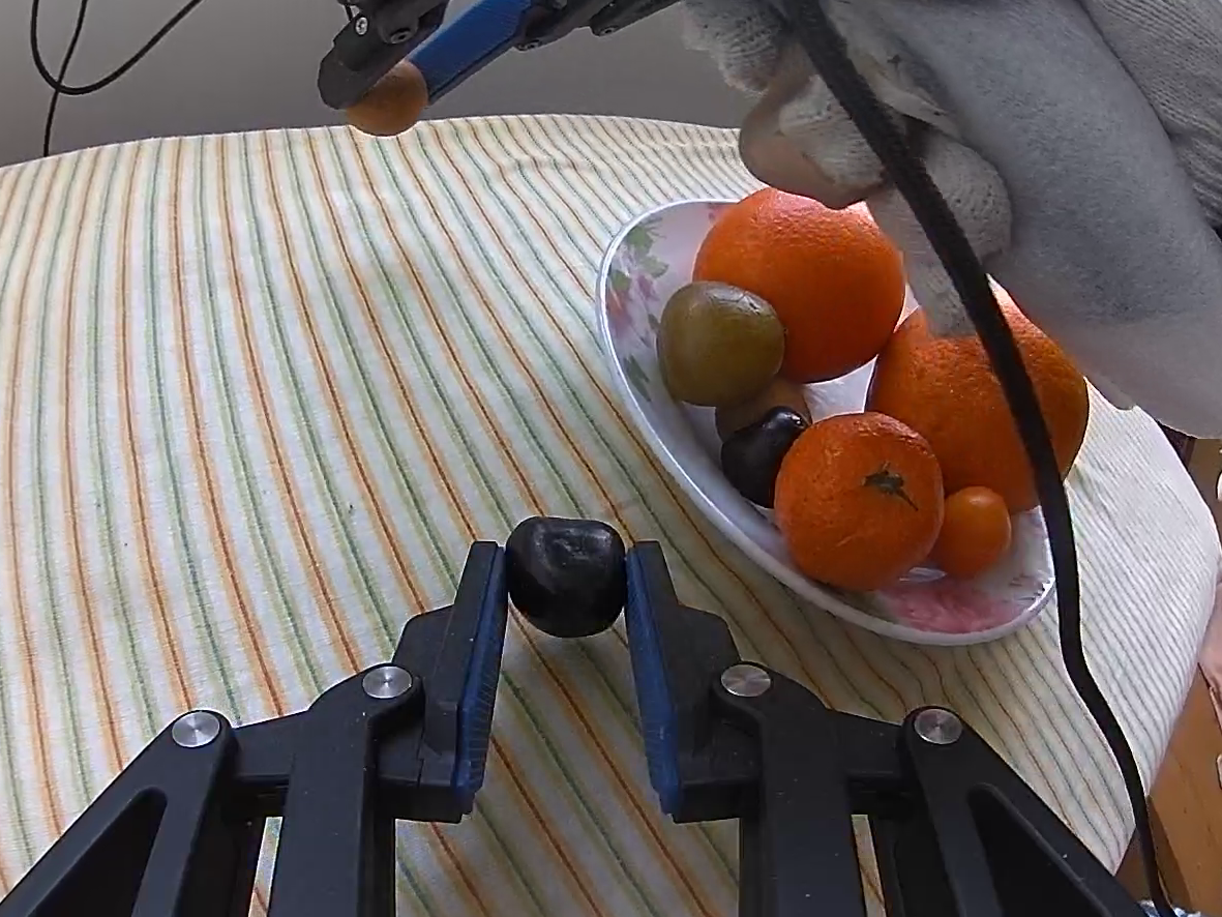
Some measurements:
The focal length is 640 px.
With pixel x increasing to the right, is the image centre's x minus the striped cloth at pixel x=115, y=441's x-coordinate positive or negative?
positive
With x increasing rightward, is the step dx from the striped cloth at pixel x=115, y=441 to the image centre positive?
yes
